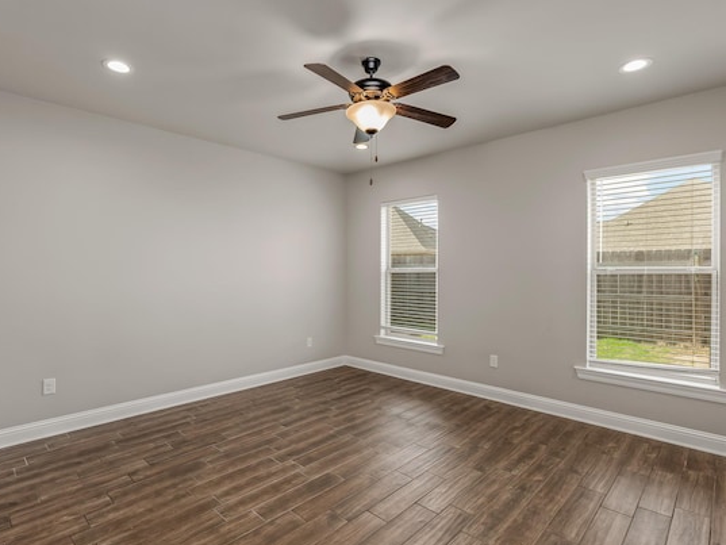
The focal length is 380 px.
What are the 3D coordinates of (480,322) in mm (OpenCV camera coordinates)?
(1290, 557, 4298)

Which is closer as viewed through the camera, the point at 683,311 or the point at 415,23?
the point at 415,23

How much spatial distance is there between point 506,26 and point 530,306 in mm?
2585

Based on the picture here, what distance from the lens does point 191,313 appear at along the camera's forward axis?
396 centimetres

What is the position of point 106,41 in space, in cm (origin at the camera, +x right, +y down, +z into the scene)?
(-156, -140, 228)

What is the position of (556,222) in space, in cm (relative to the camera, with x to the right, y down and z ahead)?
(185, -48, 378)

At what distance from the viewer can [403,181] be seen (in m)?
4.97

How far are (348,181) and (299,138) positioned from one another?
5.39 feet

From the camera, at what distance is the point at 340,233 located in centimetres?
555

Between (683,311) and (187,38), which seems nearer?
(187,38)

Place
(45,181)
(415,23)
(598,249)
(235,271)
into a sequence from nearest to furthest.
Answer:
(415,23) → (45,181) → (598,249) → (235,271)

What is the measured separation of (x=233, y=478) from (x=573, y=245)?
11.4 ft

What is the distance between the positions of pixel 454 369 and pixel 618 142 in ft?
8.96

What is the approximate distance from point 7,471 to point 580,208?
496 centimetres

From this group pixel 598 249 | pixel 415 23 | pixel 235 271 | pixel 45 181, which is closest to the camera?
pixel 415 23

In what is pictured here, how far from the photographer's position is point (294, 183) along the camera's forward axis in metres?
4.94

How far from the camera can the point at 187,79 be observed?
9.05 feet

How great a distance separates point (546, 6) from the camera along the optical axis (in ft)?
6.80

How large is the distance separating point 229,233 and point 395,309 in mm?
2347

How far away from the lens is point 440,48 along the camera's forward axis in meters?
2.43

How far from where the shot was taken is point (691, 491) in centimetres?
246

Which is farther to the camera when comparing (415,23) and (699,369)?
(699,369)

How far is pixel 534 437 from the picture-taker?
126 inches
